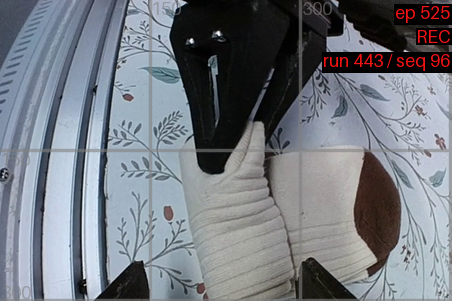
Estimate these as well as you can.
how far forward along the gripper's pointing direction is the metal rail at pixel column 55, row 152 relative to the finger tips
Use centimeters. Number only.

7

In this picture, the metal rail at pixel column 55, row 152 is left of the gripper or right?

left

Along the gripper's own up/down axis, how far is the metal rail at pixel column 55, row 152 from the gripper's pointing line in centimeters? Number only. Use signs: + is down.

-2

